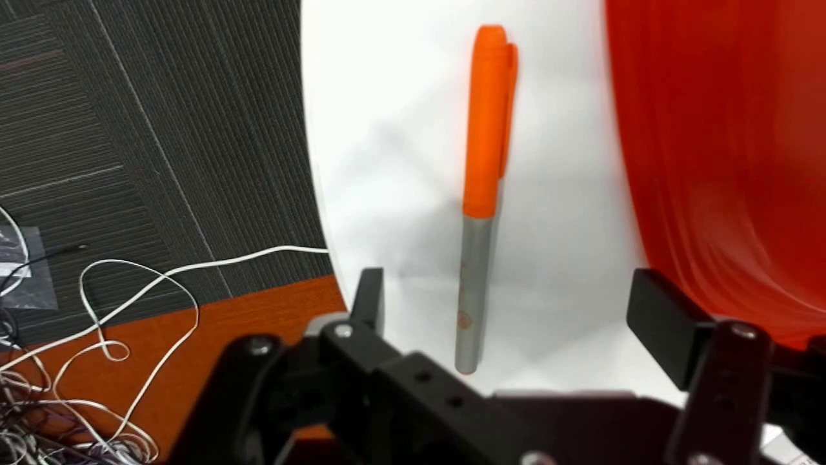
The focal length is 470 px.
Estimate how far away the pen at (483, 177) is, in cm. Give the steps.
Actual size ≈ 14.9 cm
Edge pixels: (467, 374), (497, 25)
Size in the image = √((497 − 467)² + (374 − 25)²) = 350 px
Distance = focal length × actual size ÷ size in the image = 470 × 14.9 ÷ 350 = 20.0 cm
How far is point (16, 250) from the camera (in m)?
1.00
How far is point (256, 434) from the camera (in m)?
0.08
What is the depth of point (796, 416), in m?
0.11
